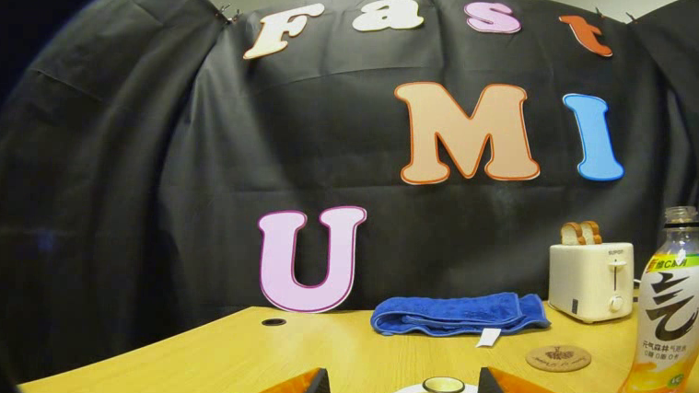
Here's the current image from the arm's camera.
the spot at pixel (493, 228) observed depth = 0.602 metres.
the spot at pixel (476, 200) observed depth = 0.623 metres.
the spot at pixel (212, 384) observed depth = 0.248 metres.
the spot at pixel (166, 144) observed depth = 0.721 metres.
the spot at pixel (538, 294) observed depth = 0.535 metres.
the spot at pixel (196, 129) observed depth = 0.801 metres.
